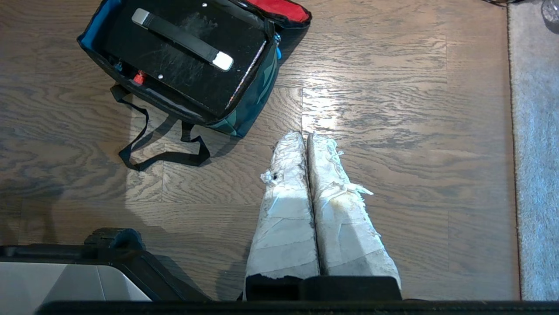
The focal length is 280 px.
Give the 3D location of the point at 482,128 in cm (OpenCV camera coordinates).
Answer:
(43.7, -6.9, 60.7)

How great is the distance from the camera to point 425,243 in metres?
0.591

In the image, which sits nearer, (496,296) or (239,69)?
(239,69)

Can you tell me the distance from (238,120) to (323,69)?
239mm

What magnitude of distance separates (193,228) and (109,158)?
242mm

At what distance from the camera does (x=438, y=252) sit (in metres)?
0.589

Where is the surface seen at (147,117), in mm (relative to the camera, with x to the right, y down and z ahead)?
(-294, -94, 620)

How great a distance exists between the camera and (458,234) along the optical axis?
0.591 meters

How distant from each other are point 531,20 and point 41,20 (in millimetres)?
1102

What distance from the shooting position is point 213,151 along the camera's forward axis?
614mm

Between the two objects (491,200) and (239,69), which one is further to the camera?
(491,200)

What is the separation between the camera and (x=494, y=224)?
598 mm

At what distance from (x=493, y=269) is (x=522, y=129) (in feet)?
1.008

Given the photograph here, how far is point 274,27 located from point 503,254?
657 millimetres

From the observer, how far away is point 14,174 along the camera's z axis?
619 millimetres

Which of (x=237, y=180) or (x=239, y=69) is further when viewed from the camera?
(x=237, y=180)

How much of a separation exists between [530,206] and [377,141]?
0.356 metres

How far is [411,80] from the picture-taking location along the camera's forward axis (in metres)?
0.617

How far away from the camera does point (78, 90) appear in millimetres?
629

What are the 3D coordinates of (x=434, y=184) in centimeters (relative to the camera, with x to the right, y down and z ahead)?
(32.7, 5.2, 60.0)

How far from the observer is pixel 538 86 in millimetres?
611
